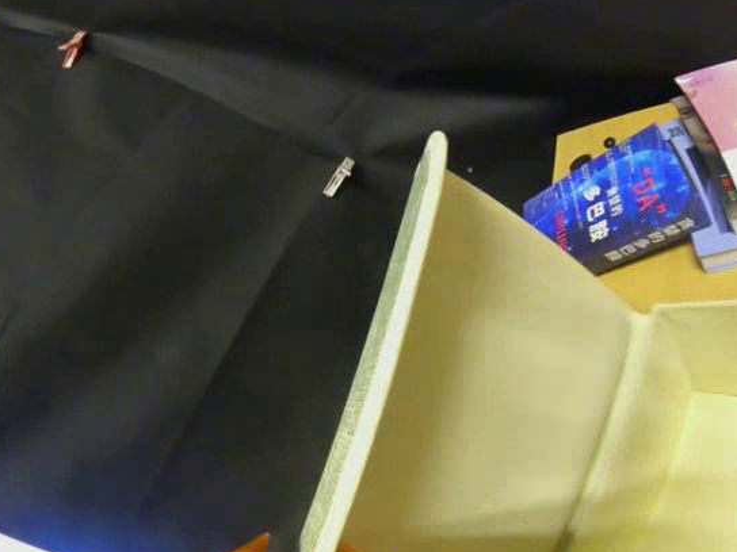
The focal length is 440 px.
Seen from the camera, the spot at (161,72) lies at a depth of 81.2 cm.
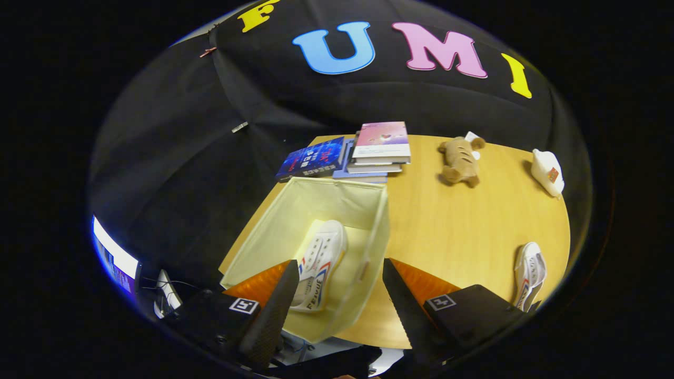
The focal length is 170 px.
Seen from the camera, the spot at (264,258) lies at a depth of 26.8 cm.
